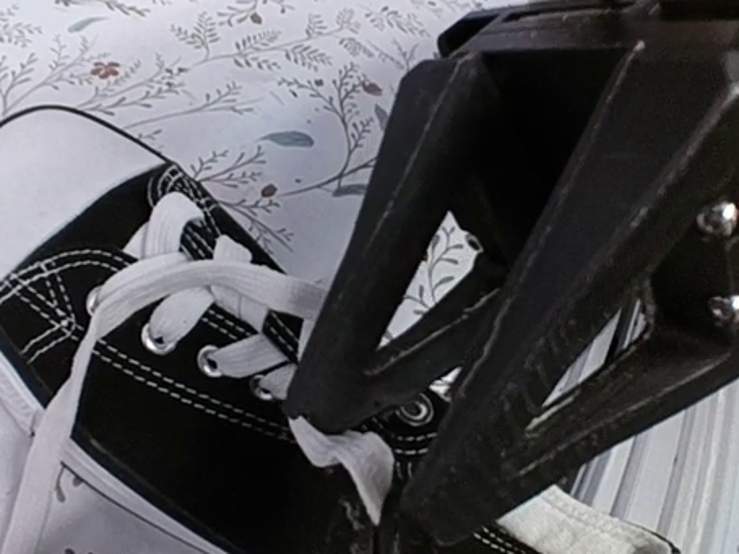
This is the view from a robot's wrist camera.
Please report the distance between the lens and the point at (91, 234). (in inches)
About 5.4 in from the camera.
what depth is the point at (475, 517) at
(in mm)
Somewhere near 78 mm.
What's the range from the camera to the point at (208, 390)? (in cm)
Its depth is about 14.1 cm.
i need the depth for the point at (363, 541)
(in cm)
Roughly 8.0 cm from the viewpoint.
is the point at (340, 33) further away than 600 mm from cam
No
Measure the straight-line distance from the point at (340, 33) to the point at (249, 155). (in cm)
I get 13.0 cm.
